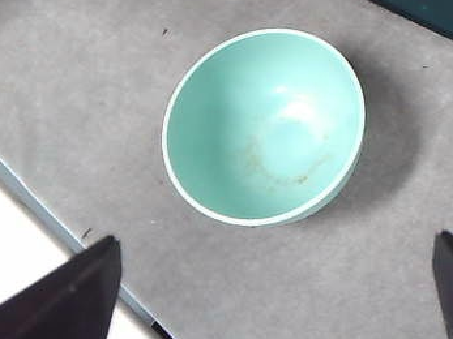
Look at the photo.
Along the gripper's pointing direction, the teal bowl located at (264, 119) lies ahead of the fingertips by 25.9 centimetres.
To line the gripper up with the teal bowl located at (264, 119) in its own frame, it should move 0.9 centimetres to the left and 7.4 centimetres down.
